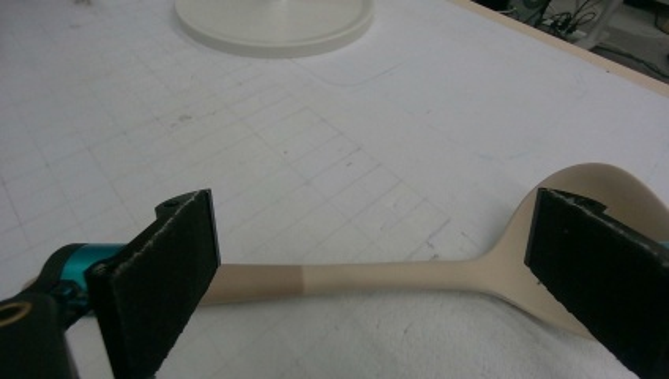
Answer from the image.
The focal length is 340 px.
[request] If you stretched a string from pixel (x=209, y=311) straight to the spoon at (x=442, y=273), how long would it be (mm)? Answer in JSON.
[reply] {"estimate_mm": 115}
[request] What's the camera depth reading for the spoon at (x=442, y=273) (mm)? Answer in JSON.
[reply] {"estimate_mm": 173}
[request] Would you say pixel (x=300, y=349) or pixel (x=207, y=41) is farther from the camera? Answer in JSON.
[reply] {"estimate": "pixel (x=207, y=41)"}
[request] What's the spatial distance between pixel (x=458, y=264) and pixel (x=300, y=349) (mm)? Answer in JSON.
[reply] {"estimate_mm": 89}
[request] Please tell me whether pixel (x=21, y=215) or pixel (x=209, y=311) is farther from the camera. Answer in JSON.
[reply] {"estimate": "pixel (x=21, y=215)"}
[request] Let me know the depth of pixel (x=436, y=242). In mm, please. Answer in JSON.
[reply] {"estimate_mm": 191}
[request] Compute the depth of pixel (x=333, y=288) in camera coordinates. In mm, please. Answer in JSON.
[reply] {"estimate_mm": 166}
